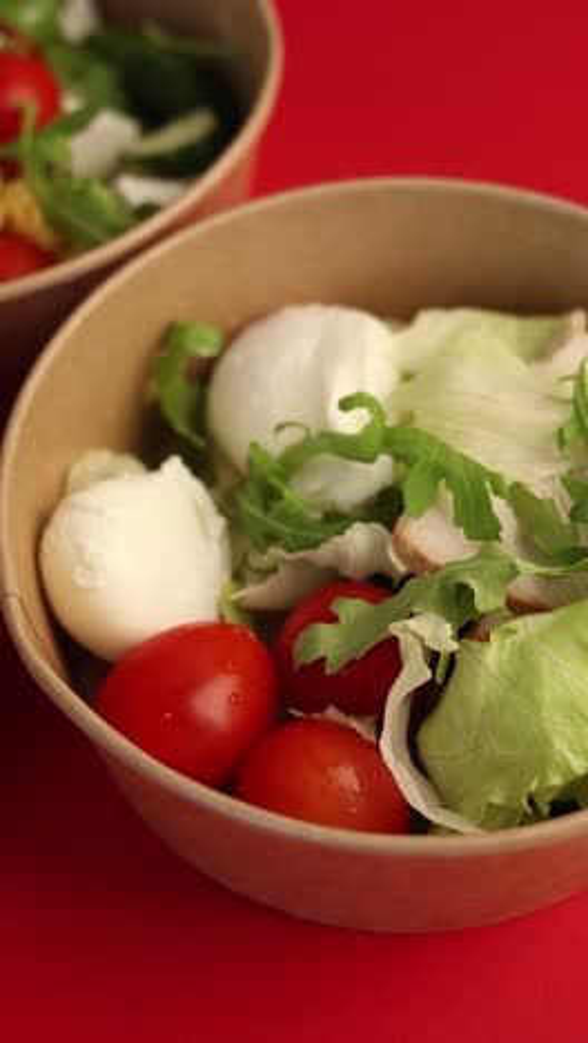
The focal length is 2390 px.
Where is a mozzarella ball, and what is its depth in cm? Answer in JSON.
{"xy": [304, 391], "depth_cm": 47.9}
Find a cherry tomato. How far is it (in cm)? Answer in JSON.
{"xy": [194, 698], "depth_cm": 43.0}
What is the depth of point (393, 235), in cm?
50.6
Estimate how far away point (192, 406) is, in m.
0.50
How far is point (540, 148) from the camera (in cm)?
58.7
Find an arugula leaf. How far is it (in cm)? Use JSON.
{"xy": [366, 451], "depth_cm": 45.5}
